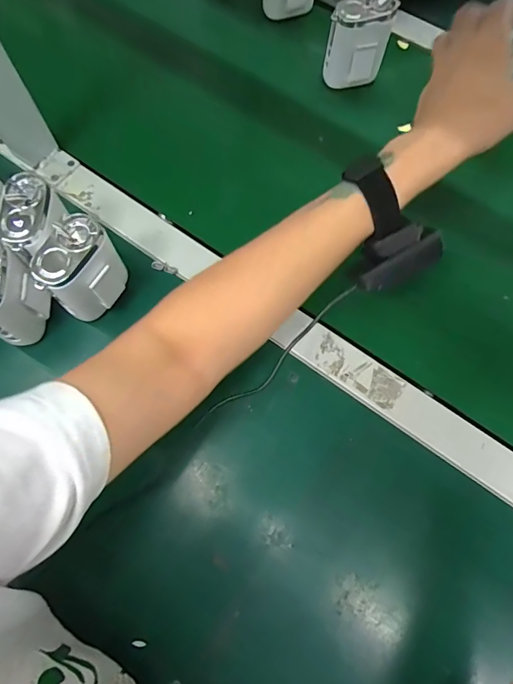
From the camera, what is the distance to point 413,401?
1.251ft

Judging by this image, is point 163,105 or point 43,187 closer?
point 43,187

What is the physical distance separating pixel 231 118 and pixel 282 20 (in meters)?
0.140

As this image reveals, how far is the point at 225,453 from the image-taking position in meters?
0.357

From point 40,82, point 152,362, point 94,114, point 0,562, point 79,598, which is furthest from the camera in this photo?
point 94,114

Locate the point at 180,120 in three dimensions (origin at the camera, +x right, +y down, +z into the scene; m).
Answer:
(-0.107, -0.312, 0.581)

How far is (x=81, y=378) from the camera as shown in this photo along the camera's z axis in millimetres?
264

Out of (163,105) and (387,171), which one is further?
(163,105)

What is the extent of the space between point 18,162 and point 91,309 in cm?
22.9

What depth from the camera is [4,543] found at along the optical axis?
0.589ft

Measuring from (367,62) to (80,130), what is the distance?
0.341 metres

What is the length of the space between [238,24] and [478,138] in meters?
0.450

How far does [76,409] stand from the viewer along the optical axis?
0.706ft

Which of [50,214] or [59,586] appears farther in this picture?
[50,214]

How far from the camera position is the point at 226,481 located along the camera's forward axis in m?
0.357

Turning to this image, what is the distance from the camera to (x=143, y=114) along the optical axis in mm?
535

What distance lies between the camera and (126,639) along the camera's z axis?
312 millimetres

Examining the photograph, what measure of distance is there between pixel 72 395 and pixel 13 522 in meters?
0.063

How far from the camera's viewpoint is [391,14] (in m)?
0.451

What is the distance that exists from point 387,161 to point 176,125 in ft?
1.287

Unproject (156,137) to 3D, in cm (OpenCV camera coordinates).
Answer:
(-13.7, -27.8, 56.3)

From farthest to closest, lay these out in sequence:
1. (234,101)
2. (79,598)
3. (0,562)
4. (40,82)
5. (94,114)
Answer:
(234,101)
(94,114)
(40,82)
(79,598)
(0,562)

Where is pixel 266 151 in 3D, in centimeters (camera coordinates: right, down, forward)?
(1.8, -33.0, 71.4)
